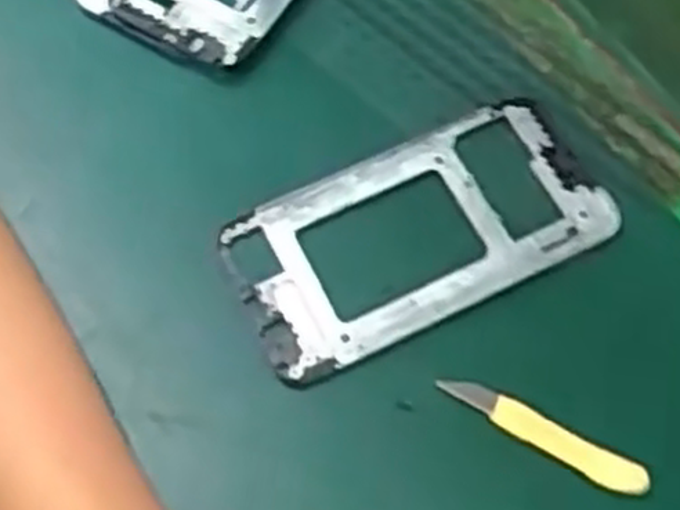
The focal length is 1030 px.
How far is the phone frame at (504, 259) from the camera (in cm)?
42.8
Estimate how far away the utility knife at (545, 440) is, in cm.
38.7
